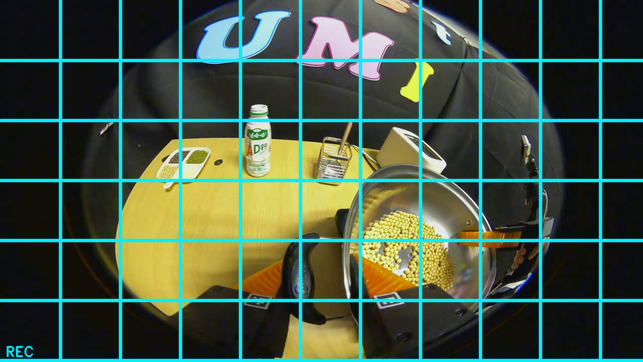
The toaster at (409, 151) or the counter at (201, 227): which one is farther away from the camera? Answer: toaster
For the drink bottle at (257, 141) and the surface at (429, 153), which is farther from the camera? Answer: surface at (429, 153)
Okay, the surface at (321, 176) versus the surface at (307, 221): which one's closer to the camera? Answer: surface at (307, 221)
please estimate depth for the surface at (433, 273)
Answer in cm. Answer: 17.0
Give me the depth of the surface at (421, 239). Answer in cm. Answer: 21.6
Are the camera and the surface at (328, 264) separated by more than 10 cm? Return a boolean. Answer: True
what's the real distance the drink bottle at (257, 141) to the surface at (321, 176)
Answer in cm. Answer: 19.2
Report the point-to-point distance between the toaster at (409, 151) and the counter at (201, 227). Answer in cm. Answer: 56.6
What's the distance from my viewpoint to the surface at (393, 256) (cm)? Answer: 18.9
